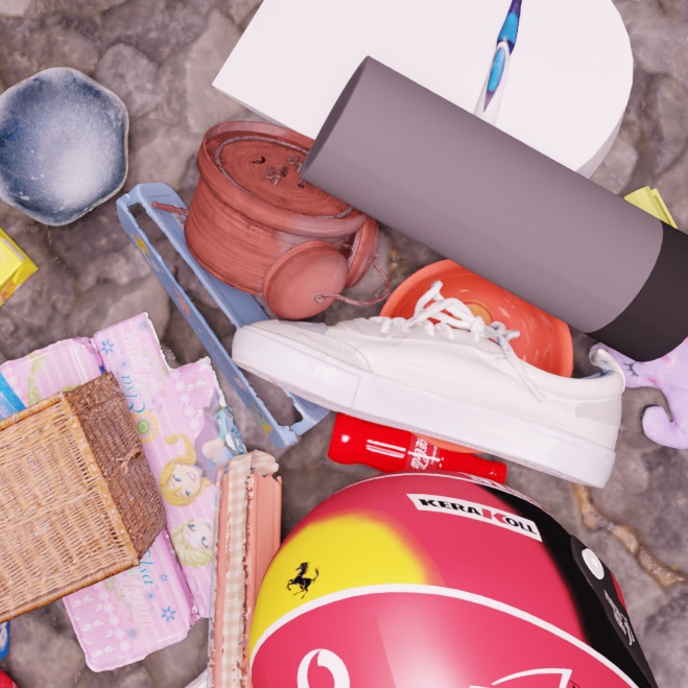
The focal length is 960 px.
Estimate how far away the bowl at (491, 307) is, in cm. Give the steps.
Edges: (393, 289), (574, 351)
True size across the line of sight ~ 13.0 cm
Size in the image = sqrt((574 - 393)**2 + (351 - 289)**2) = 191 px
Depth = focal length * true size / size in the image = 960 * 13.0 / 191 = 65.3 cm
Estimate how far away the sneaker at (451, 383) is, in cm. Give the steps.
Edges: (238, 329), (617, 440)
True size across the line of sight ~ 24.4 cm
Size in the image = sqrt((617 - 238)**2 + (440 - 329)**2) = 395 px
Depth = focal length * true size / size in the image = 960 * 24.4 / 395 = 59.3 cm
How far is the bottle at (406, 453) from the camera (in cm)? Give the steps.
Edges: (331, 435), (506, 481)
True size across the line of sight ~ 12.4 cm
Size in the image = sqrt((506 - 331)**2 + (481 - 435)**2) = 181 px
Depth = focal length * true size / size in the image = 960 * 12.4 / 181 = 65.8 cm
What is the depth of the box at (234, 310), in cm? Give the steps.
Edges: (132, 188), (306, 430)
True size across the line of sight ~ 20.9 cm
Size in the image = sqrt((306 - 132)**2 + (430 - 188)**2) = 298 px
Depth = focal length * true size / size in the image = 960 * 20.9 / 298 = 67.3 cm
